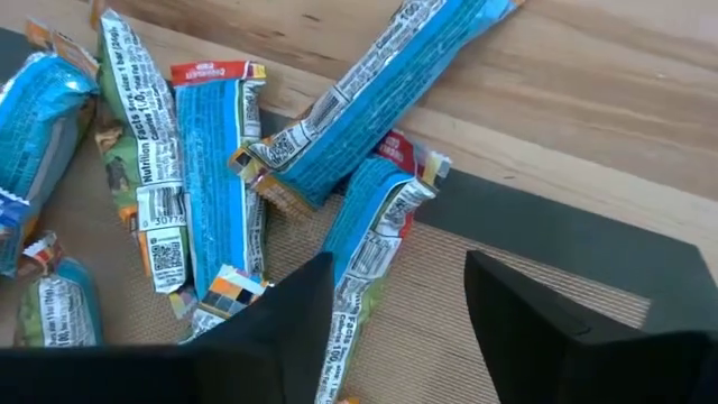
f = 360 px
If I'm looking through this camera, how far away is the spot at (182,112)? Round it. Approximately 15 cm.
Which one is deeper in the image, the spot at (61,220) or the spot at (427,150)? It's the spot at (61,220).
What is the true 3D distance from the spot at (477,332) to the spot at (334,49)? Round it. That's roughly 12 cm.
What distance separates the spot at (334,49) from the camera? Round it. Somewhere near 15 cm.
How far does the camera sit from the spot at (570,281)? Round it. Maybe 15 cm.
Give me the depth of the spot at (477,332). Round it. Its depth is about 10 cm.
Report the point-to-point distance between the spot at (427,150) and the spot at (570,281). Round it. Just about 8 cm.
